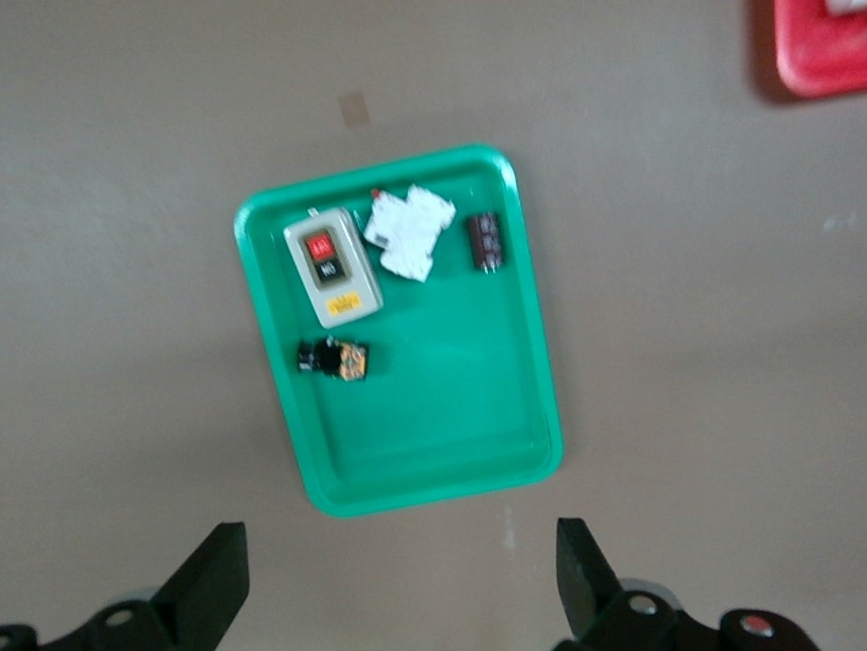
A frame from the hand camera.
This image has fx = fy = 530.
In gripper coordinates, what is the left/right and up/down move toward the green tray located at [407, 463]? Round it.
The alignment correction needed for the green tray located at [407, 463] in gripper coordinates is 1 inch to the left and 4 inches down.
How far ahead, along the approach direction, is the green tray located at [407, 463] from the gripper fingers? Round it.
The gripper's remaining advance to be level with the green tray located at [407, 463] is 15 inches.
